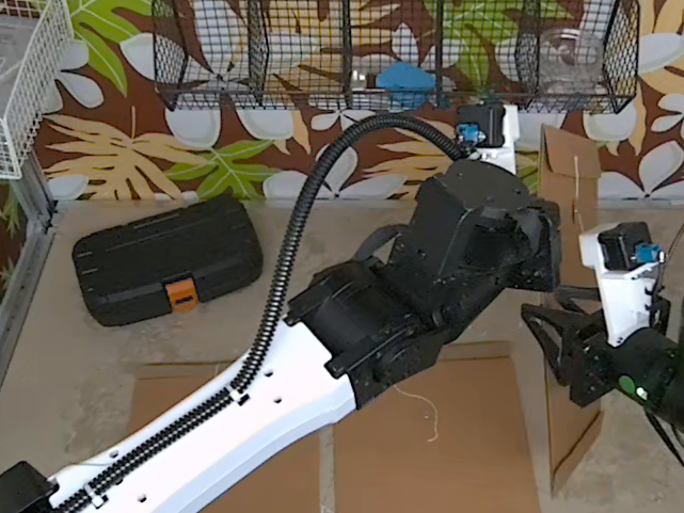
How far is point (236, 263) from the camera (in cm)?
109.4
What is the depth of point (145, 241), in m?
1.10
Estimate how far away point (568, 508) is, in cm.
92.7
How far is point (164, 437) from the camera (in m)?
0.45
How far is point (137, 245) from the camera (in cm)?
109.4
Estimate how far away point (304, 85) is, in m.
1.11
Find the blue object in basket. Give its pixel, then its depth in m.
(408, 86), 0.953 m
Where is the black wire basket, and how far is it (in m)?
(366, 27), 0.989 m
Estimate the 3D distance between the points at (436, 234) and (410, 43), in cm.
60.0
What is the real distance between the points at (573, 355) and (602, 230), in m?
0.10
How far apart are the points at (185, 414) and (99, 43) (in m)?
0.75
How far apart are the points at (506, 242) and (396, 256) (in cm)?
7.4
